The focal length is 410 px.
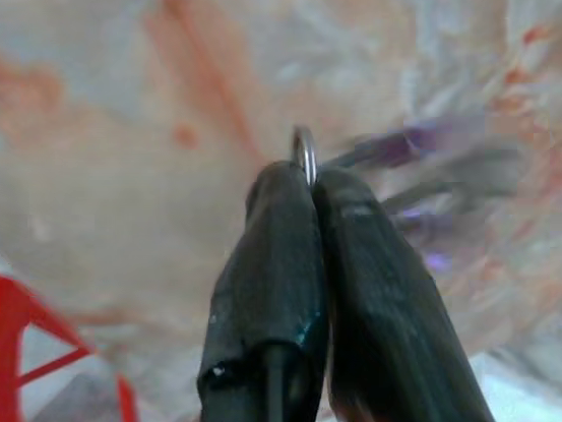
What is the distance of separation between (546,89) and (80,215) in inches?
10.73

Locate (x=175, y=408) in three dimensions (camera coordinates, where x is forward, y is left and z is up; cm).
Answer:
(32.5, 8.2, -15.3)

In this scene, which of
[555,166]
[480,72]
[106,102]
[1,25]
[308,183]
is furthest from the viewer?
[555,166]

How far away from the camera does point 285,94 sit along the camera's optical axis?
186mm

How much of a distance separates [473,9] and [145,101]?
6.35 inches

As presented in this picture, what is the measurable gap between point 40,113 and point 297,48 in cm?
10.6

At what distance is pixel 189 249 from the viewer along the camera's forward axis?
0.731 ft

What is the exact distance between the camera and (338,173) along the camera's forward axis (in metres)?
0.088

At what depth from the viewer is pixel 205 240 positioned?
22.3 centimetres

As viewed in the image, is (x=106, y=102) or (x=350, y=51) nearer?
(x=106, y=102)

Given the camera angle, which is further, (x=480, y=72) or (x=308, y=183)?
(x=480, y=72)

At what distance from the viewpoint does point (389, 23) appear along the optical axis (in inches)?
7.21

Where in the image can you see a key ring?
[306,153]

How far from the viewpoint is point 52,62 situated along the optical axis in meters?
0.146

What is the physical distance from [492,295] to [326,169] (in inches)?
14.96

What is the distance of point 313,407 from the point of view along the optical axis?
2.43 inches

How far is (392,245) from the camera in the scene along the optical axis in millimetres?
64

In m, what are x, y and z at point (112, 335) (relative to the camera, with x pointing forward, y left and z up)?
(0.246, 0.100, -0.073)
